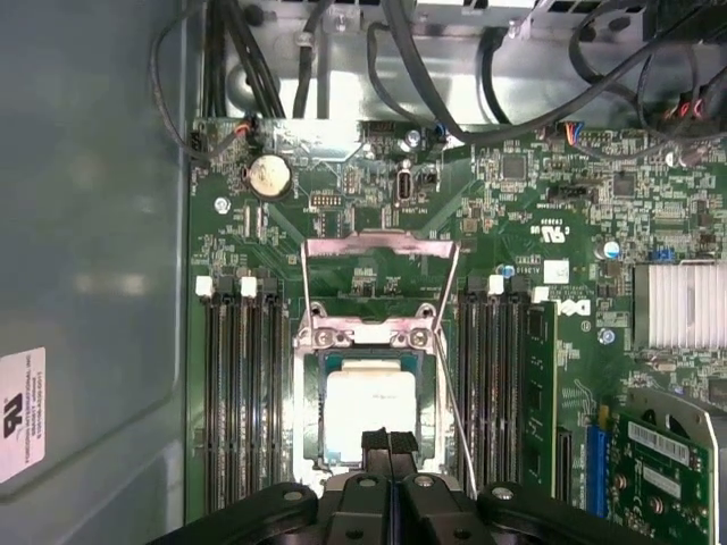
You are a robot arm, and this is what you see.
how far the load plate near (381, 244) from the cpu near (369, 414)
Answer in centimeters. Answer in a sentence.
Answer:
The distance from the load plate near (381, 244) to the cpu near (369, 414) is 8.3 centimetres.
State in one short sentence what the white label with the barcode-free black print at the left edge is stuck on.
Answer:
The label is on the grey metal panel of the case.
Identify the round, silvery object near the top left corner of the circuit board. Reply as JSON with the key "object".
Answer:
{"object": "coin cell battery"}
Depth estimate for the motherboard near (523, 204), please. Answer in centimeters. Answer in a sentence.
Answer:
The motherboard near (523, 204) sits 23.1 centimetres from the camera.
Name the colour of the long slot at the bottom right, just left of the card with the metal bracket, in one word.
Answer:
Blue
